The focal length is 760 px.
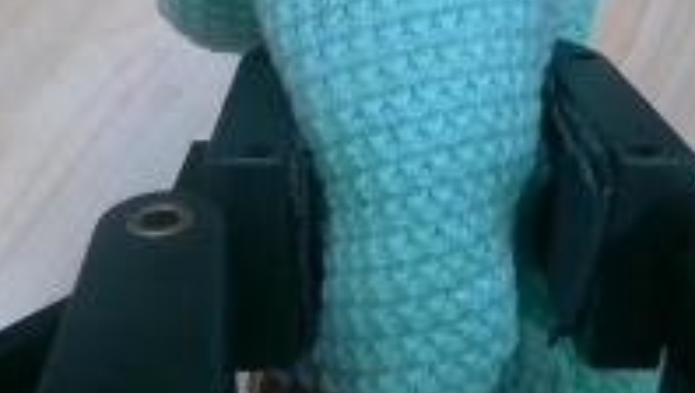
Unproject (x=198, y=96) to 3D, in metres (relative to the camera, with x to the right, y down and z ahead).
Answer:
(-0.045, -0.031, 0.232)

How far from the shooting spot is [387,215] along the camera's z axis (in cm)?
8.5

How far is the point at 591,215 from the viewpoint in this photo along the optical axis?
81mm

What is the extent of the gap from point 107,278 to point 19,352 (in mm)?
12

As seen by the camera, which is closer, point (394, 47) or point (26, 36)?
point (394, 47)

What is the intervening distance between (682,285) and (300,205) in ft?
0.133

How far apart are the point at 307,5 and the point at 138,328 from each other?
0.040m

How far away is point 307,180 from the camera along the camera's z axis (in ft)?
0.286

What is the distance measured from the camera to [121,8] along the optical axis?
24.1 cm

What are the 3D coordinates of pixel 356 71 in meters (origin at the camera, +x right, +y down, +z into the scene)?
(0.001, -0.014, 0.084)

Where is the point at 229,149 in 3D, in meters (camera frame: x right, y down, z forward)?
(-0.013, -0.005, 0.083)

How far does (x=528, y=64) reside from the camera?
0.087 m

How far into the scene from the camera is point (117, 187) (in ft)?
0.731

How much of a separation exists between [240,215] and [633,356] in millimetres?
45

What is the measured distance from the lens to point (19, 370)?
72mm

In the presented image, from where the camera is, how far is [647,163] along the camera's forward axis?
7.7 centimetres

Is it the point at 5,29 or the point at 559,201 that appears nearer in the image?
the point at 559,201

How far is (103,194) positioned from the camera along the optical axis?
22.3 centimetres

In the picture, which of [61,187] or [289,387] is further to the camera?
[61,187]

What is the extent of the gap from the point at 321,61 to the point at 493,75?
0.063 feet
